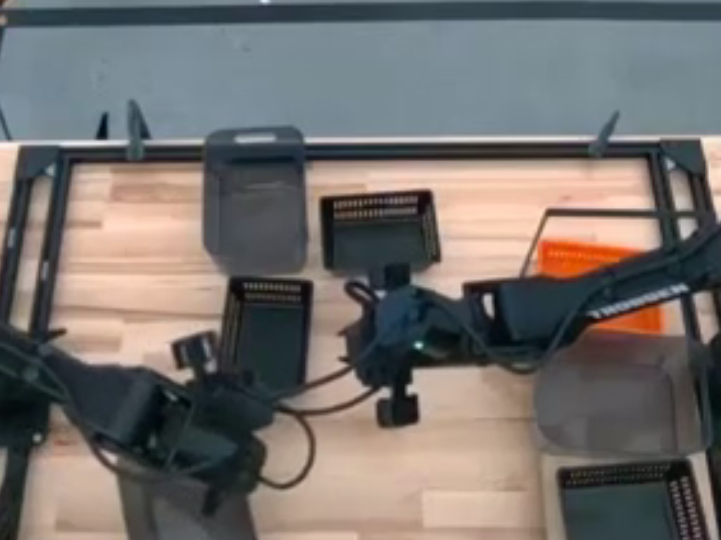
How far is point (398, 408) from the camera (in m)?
0.88
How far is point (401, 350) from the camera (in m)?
0.85
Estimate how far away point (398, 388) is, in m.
0.89
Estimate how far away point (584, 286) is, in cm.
74.5
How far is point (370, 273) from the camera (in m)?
0.89
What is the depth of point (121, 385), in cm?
72.0
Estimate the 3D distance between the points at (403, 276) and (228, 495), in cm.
30.4
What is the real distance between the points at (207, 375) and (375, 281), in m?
0.21
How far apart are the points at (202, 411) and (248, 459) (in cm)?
9.1
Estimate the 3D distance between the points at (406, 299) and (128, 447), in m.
0.28
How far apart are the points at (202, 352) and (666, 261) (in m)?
0.48
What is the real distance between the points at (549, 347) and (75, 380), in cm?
43.8
